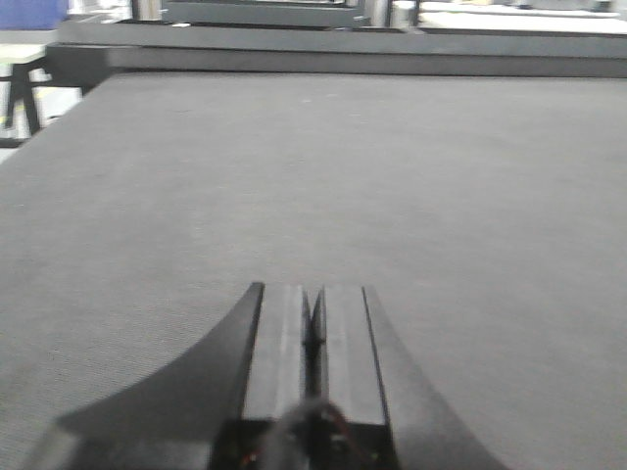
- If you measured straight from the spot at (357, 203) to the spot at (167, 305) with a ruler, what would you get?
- 0.219 m
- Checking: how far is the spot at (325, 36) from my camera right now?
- 1.030 m
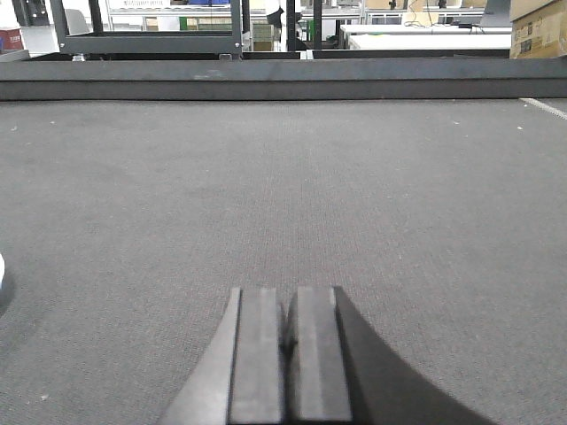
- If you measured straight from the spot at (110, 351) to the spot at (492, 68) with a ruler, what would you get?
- 0.875 m
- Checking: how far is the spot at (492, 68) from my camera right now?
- 0.884 m
